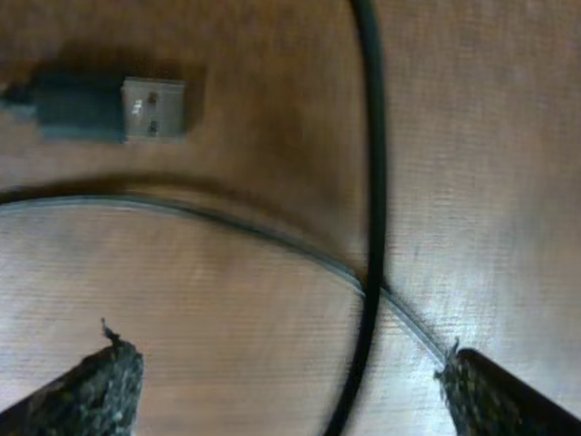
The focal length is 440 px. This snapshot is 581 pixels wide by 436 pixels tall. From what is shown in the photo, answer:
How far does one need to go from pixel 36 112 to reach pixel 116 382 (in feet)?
0.201

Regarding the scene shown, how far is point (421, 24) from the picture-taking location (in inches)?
3.80

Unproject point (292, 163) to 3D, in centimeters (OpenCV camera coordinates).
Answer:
(0.1, -1.3, 10.8)

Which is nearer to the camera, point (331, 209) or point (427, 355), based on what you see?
point (331, 209)

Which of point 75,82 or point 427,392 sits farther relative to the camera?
point 427,392

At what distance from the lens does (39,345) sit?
0.124 meters

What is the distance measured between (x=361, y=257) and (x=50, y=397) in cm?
7.8

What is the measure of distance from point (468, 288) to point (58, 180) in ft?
0.371

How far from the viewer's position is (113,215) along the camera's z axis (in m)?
0.110

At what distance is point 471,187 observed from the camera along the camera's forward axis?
4.44 inches

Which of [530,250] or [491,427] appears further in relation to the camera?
[530,250]

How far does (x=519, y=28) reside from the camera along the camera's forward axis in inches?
3.86

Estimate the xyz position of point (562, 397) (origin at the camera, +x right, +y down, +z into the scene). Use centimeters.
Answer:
(9.3, 6.1, 14.5)

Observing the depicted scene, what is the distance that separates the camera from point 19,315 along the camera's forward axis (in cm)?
12.0

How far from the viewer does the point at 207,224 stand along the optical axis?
0.369 ft

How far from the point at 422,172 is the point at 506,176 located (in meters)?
0.023

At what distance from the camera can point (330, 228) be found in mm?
115

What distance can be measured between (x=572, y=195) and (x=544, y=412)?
0.235 feet

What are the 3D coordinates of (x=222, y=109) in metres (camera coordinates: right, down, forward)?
(-0.016, -0.025, 0.102)

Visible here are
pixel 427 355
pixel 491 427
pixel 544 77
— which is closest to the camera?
pixel 491 427

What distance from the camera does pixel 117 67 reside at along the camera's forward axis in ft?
0.317

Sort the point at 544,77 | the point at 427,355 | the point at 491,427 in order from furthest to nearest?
1. the point at 427,355
2. the point at 544,77
3. the point at 491,427

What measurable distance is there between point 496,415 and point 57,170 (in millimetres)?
108
